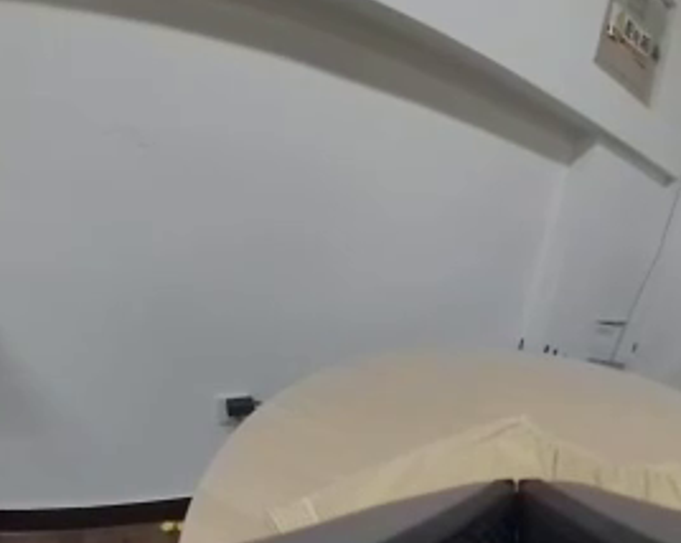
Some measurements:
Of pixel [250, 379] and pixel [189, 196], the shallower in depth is pixel [189, 196].
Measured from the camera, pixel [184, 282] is 39.8 in away.
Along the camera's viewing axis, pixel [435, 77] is 41.1 in out.
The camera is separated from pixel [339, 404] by 21.6 in.
